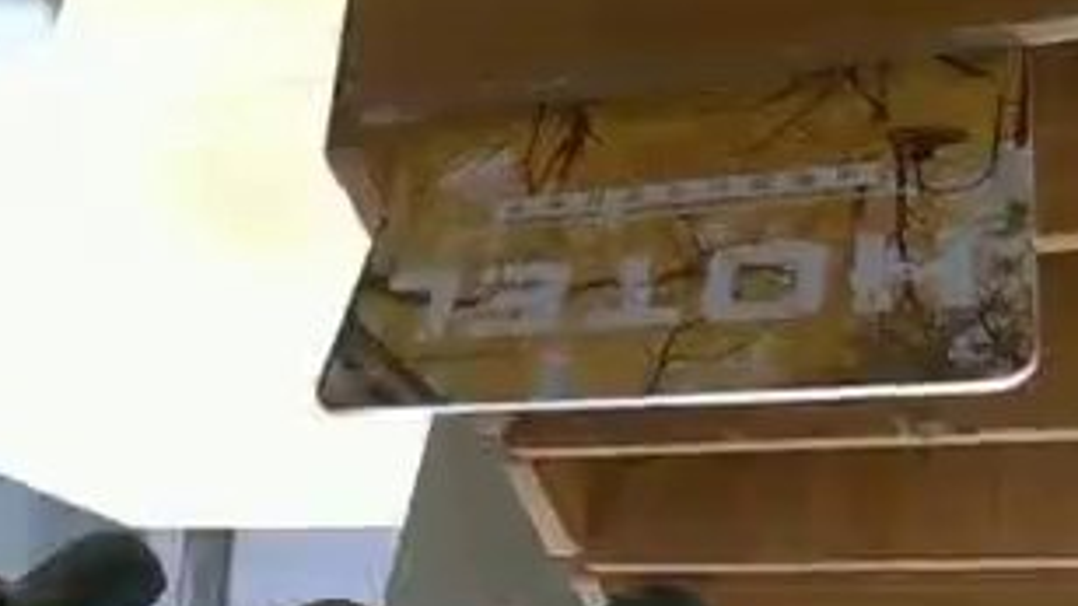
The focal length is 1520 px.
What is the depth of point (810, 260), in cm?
11.4
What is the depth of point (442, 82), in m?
0.144
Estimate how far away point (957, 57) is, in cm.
12.5
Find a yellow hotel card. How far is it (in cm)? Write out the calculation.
Position in the image: (694, 232)
Endpoints: (373, 248), (1030, 217)
Size in pixels = sqrt((1030 - 373)**2 + (248 - 217)**2) = 658 px
Actual size ~ 5.3 cm
Distance from the camera = focal length * actual size / size in pixels = 1520 * 5.3 / 658 = 12.2 cm
